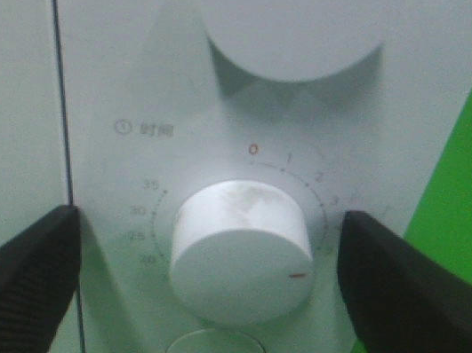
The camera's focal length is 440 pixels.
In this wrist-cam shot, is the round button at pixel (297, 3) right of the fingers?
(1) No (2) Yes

2

